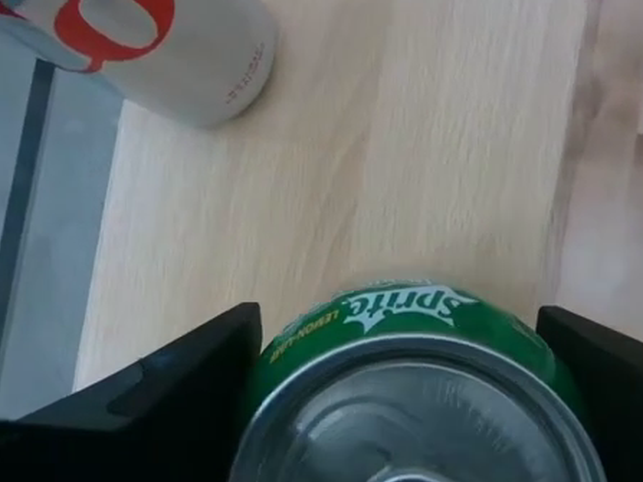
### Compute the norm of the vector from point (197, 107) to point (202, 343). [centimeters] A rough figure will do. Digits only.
13

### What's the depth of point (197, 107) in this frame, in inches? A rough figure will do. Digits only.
7

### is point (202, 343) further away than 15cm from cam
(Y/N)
N

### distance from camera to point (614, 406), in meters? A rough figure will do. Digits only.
0.07

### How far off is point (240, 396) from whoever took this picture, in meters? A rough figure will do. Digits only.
0.09

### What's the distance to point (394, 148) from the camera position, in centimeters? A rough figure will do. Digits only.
19

